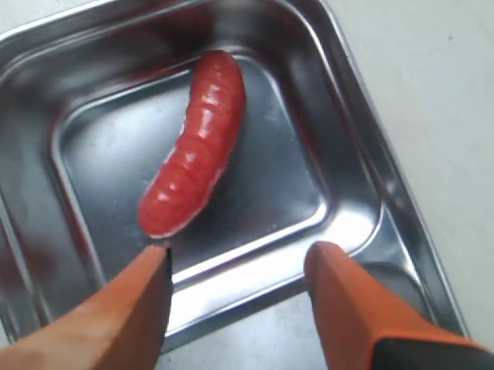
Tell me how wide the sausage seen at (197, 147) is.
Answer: Approximately 26 mm.
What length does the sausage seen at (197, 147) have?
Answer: Approximately 91 mm.
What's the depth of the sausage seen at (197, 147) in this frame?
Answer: Approximately 167 mm.
